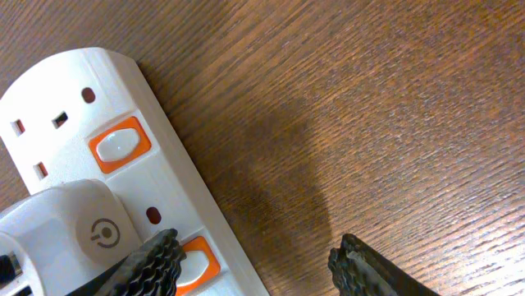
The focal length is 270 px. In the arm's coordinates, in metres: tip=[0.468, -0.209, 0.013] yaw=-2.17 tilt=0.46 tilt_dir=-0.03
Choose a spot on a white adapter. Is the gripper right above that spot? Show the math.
White adapter: at (86, 130)
Where the gripper would land: (272, 225)
Offset right in the image ≈ -0.071 m
Offset up in the image ≈ 0.041 m
Image right, in the arm's axes = (cos(yaw), sin(yaw)) = (cos(-2.17), sin(-2.17)) = (-0.564, -0.826)
Image up, in the arm's axes = (-sin(yaw), cos(yaw)) = (0.826, -0.564)
Move = offset right × image right + offset up × image up = -0.071 × (-0.564, -0.826) + 0.041 × (0.826, -0.564) = (0.074, 0.036) m
Target = tip + move = (0.468, -0.209) + (0.074, 0.036) = (0.542, -0.173) m
Distance to move = √(0.074² + 0.036²) = 0.082 m
Lined up (within 0.02 m)? 0.082 ≥ 0.02, so no
